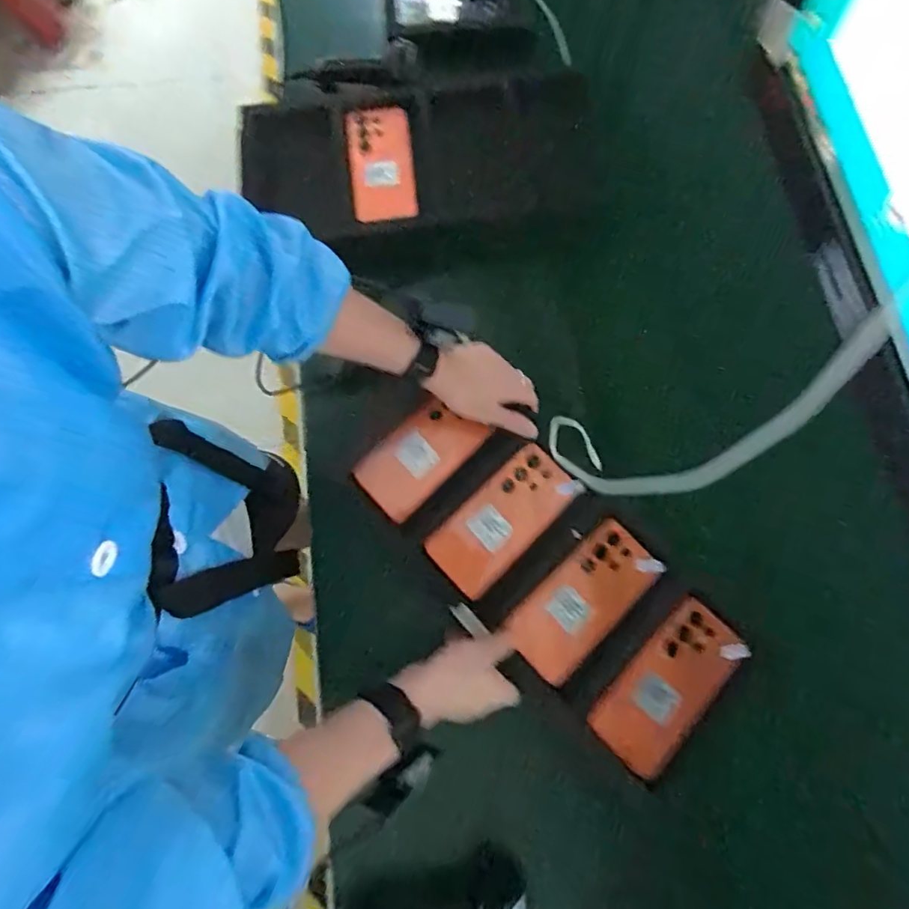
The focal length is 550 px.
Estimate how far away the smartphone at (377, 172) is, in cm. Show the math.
Edge pixels: (374, 107), (387, 222)
Physical span parallel to the image plane ~ 15.0 cm
Span in pixels = sqrt((387 - 374)**2 + (222 - 107)**2) = 116 px
Depth = focal length * physical span / span in pixels = 550 * 15.0 / 116 = 71.1 cm
